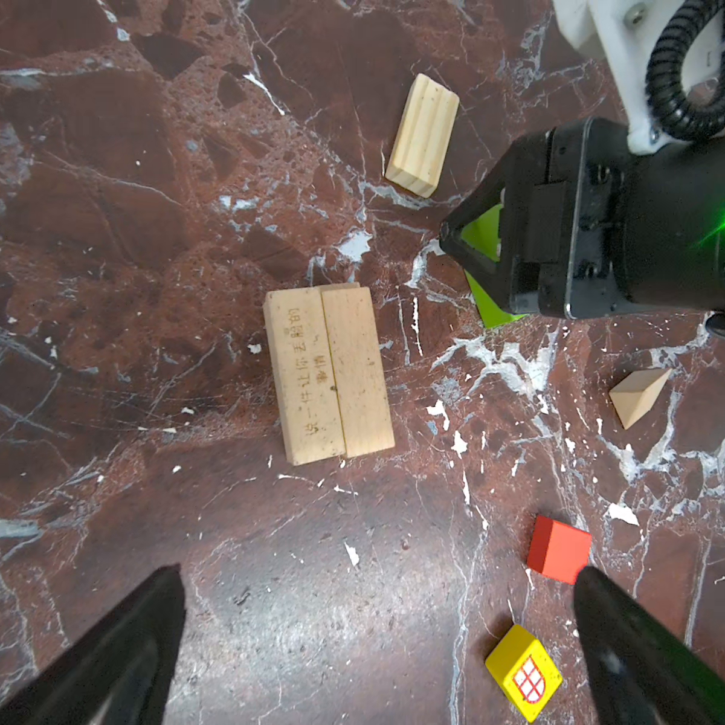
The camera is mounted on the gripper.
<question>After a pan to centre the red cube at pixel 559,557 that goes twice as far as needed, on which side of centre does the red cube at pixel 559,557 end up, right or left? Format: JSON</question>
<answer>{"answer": "left"}</answer>
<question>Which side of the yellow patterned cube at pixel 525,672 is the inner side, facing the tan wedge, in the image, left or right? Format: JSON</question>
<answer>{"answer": "right"}</answer>
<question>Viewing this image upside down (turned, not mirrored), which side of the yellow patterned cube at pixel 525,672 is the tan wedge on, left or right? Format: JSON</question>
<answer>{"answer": "left"}</answer>
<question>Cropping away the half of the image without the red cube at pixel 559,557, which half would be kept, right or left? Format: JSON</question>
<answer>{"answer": "right"}</answer>
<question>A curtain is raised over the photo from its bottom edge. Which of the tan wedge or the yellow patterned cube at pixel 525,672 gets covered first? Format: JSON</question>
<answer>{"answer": "the yellow patterned cube"}</answer>
